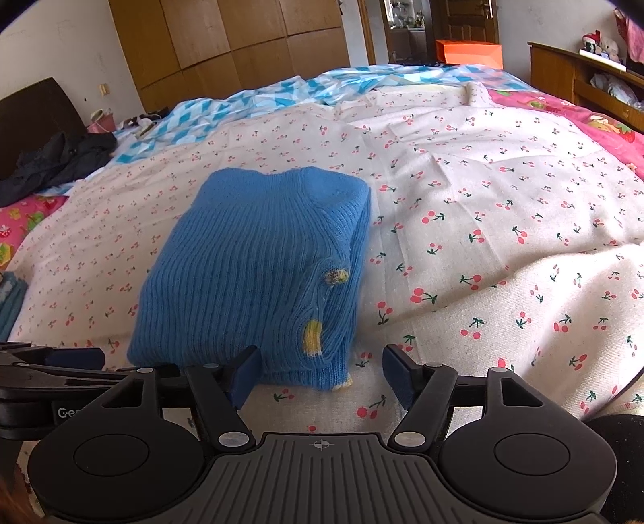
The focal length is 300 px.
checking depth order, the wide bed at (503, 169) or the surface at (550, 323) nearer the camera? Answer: the surface at (550, 323)
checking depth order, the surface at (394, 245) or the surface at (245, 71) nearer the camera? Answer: the surface at (394, 245)
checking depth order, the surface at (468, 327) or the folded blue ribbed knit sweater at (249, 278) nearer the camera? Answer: the surface at (468, 327)
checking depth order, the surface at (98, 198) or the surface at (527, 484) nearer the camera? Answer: the surface at (527, 484)
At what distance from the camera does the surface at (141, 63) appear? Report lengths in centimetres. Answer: 156 centimetres
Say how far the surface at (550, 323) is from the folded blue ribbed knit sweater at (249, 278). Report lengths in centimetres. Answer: 20 centimetres
